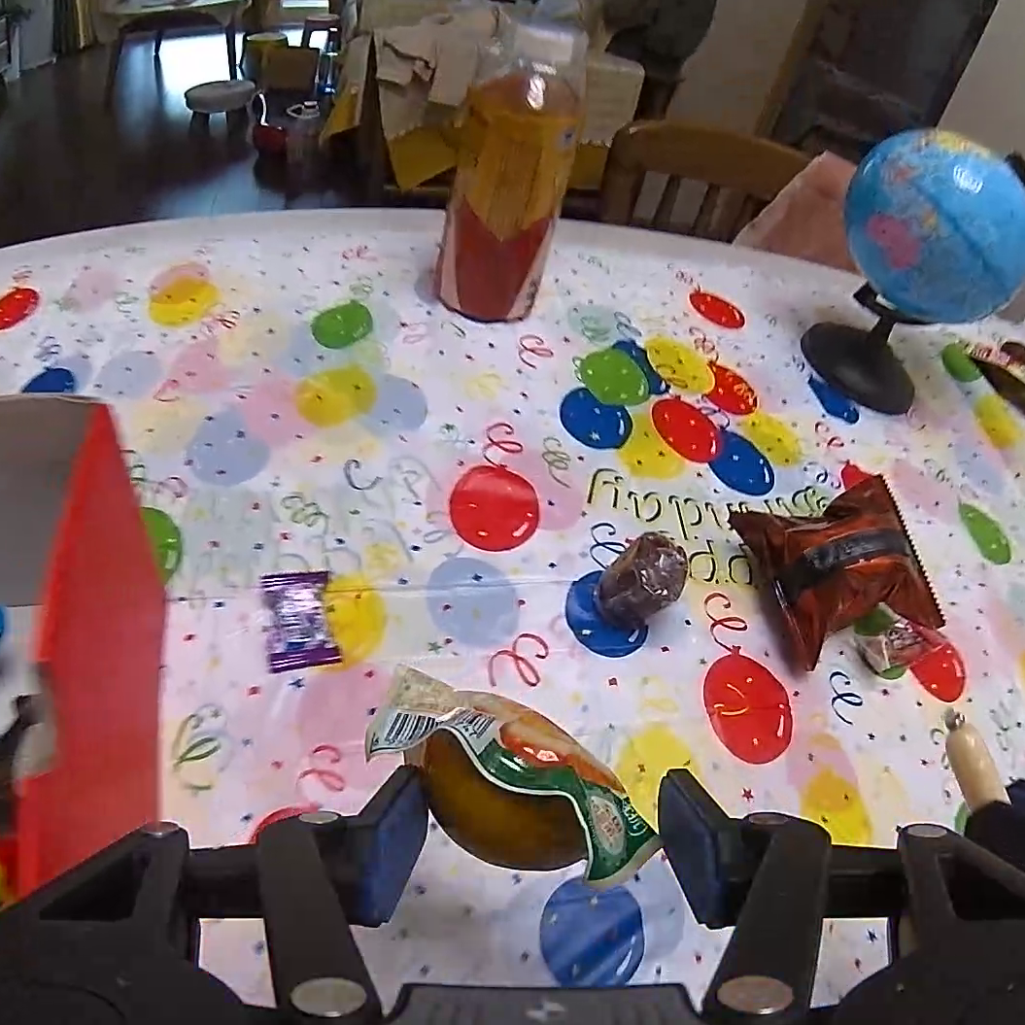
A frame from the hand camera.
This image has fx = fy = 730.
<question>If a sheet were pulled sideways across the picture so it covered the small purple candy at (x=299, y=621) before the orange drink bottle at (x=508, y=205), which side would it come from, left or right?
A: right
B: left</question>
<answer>B</answer>
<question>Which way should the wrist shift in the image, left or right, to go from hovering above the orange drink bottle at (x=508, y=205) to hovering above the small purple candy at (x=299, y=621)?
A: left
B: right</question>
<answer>A</answer>
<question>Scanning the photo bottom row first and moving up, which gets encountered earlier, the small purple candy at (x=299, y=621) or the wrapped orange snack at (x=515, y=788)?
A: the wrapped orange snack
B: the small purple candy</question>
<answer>A</answer>
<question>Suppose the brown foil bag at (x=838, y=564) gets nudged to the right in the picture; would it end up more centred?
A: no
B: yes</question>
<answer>A</answer>
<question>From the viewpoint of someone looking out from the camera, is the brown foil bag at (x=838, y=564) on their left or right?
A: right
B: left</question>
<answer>A</answer>
